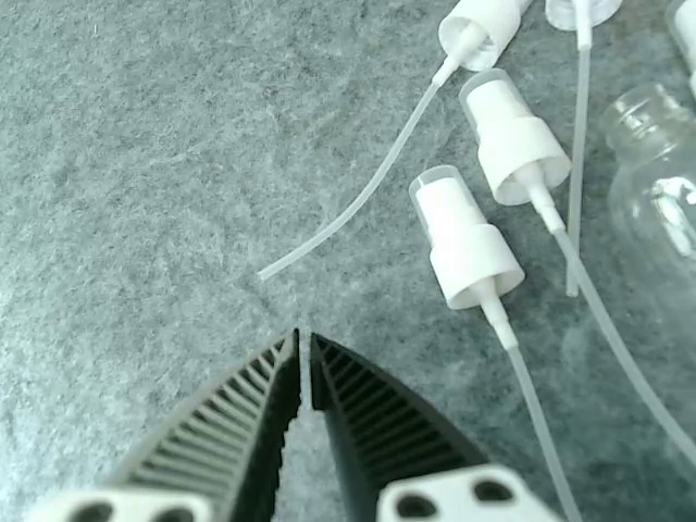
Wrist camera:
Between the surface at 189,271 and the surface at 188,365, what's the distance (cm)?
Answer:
I get 3.5 cm.
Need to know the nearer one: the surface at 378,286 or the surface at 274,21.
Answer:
The surface at 378,286, I think.
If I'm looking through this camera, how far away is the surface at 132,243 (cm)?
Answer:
I'd estimate 19.7 cm.
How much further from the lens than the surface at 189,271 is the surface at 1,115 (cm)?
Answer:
Looks like 6.8 cm.
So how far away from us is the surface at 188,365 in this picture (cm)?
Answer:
The camera is 17.2 cm from the surface at 188,365.
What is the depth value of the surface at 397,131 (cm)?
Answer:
Approximately 17.5 cm.
